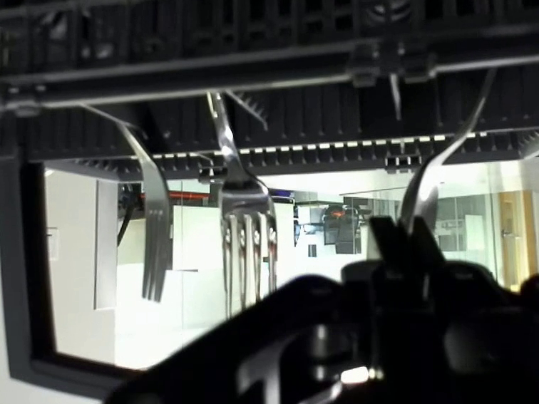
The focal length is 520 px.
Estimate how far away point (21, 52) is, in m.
0.139
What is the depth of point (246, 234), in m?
0.216
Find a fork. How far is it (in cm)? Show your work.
Pixel: (247, 204)
Edge pixels: (220, 204), (271, 200)
Span in pixels = √((271 - 220)² + (204 - 200)²) = 51 px
Real span ≈ 2.1 cm
Depth = focal length × real span / span in pixels = 520 × 2.1 / 51 = 21.4 cm
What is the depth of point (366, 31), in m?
0.121
